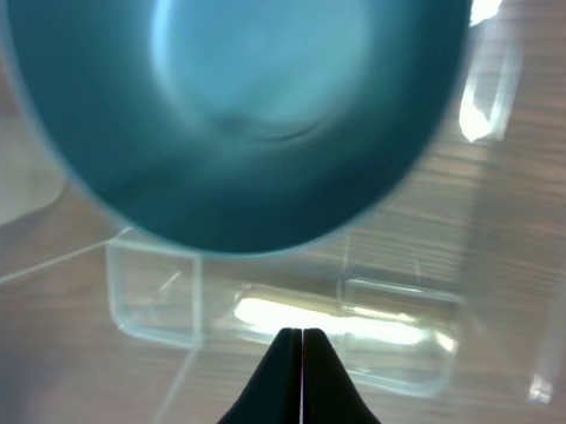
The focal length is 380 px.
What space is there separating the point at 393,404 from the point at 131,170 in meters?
0.232

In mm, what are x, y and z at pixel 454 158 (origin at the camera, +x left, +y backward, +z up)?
(-97, -212, 30)

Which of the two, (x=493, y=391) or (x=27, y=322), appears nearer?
(x=493, y=391)

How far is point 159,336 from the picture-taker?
30.1 centimetres

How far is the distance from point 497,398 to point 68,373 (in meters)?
0.341

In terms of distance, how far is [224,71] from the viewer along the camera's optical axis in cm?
21.5

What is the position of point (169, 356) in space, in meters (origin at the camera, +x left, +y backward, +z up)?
(0.090, -0.305, -0.114)

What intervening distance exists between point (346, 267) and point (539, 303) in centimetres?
11.7

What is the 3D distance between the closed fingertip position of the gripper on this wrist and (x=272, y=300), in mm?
175

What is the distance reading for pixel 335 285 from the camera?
9.93 inches

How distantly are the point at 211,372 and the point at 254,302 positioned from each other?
76mm

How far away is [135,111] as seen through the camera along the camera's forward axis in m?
0.206

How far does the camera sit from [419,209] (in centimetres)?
22.5

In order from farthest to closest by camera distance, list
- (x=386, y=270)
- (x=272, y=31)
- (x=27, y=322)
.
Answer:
(x=27, y=322), (x=386, y=270), (x=272, y=31)

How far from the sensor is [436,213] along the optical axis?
22.3cm

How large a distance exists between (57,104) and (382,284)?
0.206 metres

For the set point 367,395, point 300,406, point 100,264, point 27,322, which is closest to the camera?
point 300,406

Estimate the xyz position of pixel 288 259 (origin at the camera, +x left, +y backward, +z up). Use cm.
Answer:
(-0.4, -25.5, -3.2)

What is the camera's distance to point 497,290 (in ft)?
0.745

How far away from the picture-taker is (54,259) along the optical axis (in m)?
0.305

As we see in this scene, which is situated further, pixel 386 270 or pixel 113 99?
pixel 386 270

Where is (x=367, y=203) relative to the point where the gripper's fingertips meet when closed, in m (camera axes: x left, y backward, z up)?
(-0.034, -0.070, 0.038)

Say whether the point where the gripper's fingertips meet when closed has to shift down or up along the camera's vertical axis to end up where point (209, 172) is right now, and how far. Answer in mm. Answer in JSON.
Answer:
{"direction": "up", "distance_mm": 56}

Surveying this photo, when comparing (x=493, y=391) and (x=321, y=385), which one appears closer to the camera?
(x=321, y=385)

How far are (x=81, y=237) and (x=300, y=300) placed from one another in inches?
6.76

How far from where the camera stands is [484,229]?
0.219 m

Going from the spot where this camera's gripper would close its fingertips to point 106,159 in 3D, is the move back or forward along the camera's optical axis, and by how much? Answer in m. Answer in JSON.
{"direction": "forward", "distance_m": 0.095}
